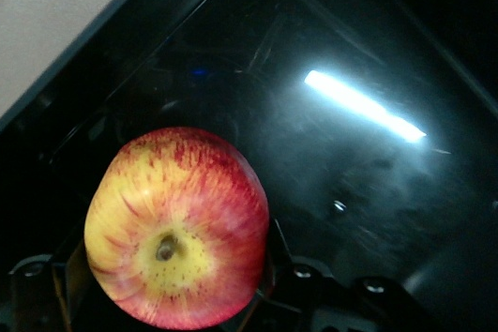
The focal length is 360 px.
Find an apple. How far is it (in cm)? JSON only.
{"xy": [177, 217], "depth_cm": 12.2}
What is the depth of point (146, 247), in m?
0.124
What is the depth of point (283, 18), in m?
0.208
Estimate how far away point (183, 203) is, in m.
0.122
